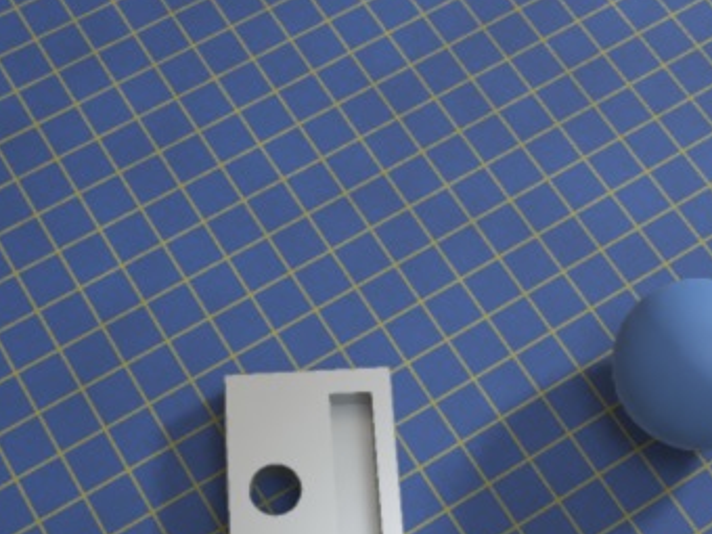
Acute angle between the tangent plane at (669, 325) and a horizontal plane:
35°
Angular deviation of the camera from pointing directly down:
24°
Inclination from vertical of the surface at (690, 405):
38°
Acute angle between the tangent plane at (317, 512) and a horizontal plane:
0°
